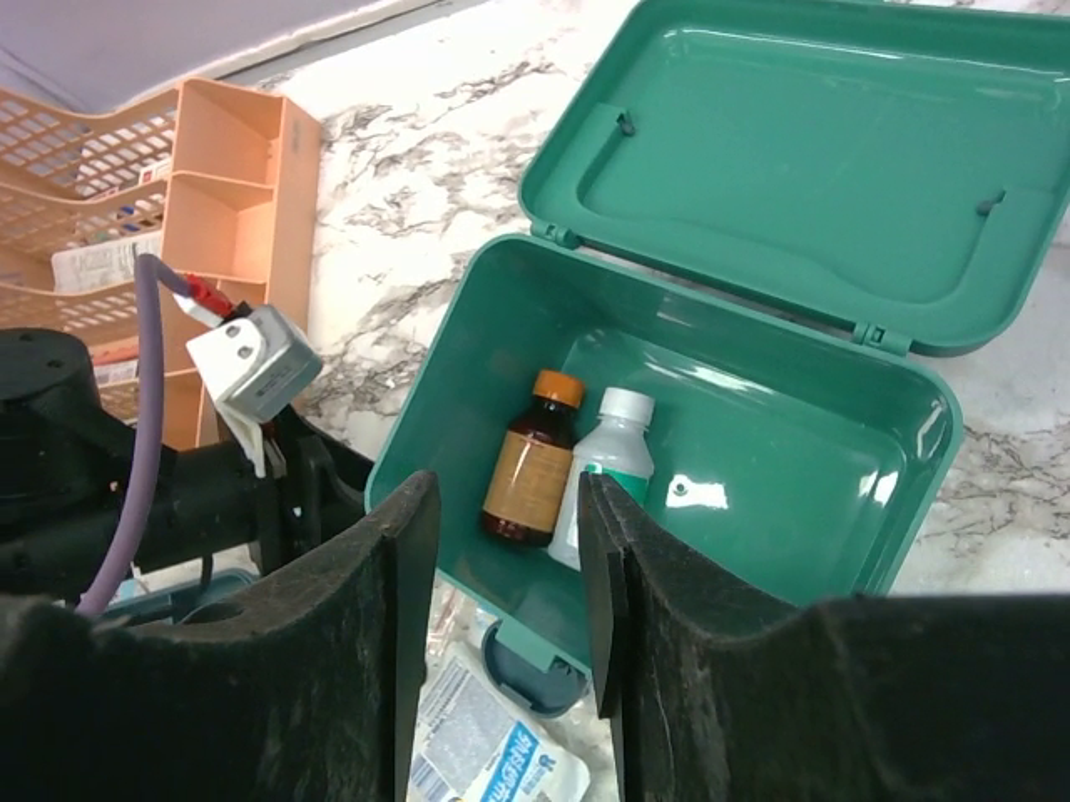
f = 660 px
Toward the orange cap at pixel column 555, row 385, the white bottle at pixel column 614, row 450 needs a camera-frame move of 30 mm to the left, 36 mm up and 28 mm forward.
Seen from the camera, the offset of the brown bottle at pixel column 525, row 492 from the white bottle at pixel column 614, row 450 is 48 mm to the left, 25 mm down and 17 mm forward.
